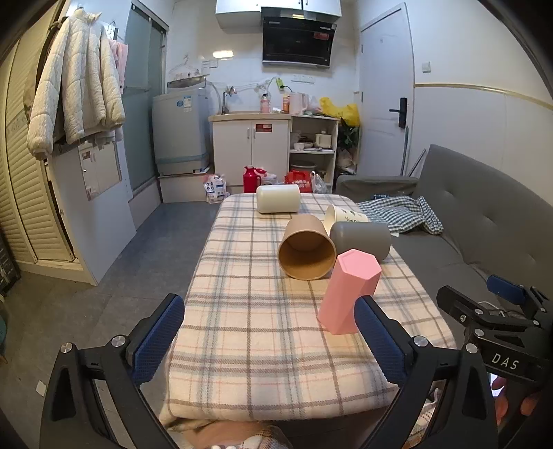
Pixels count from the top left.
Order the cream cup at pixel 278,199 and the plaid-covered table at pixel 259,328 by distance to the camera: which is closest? the plaid-covered table
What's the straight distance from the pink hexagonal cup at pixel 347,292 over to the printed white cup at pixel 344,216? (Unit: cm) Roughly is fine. 22 centimeters
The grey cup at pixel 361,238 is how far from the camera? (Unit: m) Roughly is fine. 0.34 meters
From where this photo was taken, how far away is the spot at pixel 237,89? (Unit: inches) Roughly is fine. 73 inches
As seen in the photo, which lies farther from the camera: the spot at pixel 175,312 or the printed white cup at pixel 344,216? the printed white cup at pixel 344,216
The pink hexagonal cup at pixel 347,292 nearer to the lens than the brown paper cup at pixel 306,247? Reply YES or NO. YES
